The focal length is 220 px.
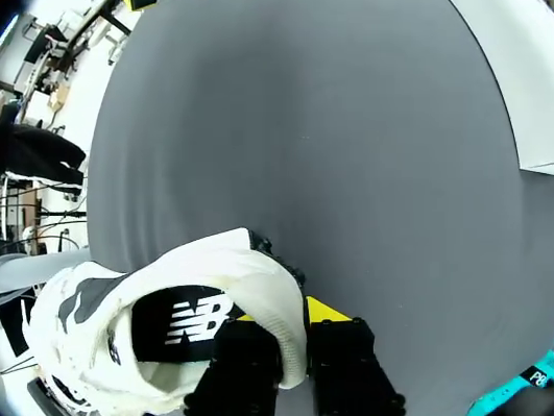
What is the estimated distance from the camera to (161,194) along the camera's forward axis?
0.241 meters

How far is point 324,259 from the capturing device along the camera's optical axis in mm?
201

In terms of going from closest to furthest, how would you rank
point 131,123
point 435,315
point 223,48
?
point 435,315 → point 223,48 → point 131,123

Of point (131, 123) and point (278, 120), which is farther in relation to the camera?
point (131, 123)

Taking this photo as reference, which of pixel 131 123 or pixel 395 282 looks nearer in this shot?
pixel 395 282

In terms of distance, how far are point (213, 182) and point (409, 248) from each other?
212mm

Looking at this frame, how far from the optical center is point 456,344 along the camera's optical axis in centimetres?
16.3

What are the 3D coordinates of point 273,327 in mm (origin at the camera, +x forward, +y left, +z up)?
(75, 2, -46)

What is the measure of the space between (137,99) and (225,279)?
0.335 m

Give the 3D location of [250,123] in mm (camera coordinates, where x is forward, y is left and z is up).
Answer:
(219, 29, 89)

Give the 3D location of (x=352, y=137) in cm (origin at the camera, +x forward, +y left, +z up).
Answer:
(19.7, -7.2, 7.0)

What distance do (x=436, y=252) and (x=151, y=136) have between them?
0.368m

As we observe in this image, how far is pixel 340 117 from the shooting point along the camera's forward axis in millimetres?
200

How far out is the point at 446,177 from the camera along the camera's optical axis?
0.577 ft

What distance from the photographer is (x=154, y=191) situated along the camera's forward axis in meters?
0.244

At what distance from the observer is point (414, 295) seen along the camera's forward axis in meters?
0.181

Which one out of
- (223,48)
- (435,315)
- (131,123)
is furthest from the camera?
(131,123)

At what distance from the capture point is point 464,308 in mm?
165

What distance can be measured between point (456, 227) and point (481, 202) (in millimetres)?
49

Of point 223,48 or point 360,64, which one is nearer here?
point 360,64

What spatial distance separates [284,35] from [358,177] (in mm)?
204

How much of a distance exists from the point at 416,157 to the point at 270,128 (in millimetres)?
152

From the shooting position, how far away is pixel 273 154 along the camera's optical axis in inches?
8.38
